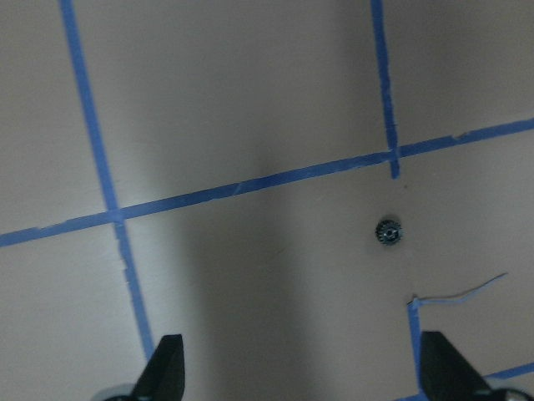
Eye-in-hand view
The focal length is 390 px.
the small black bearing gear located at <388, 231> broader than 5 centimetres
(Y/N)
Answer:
N
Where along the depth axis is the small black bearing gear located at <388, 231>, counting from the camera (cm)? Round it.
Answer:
36
